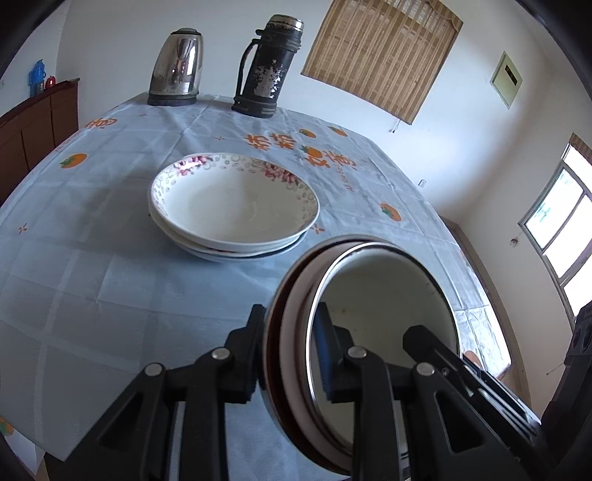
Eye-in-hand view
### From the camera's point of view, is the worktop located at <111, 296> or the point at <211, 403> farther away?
The worktop located at <111, 296>.

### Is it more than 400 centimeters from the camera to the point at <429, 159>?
no

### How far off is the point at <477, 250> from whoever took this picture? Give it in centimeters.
It's roughly 247.6 centimeters from the lens.

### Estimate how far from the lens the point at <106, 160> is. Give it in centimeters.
Approximately 25.2 centimeters.

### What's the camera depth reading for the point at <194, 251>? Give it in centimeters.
About 17.8 centimeters.

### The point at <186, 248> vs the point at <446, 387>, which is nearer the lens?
The point at <446, 387> is nearer.

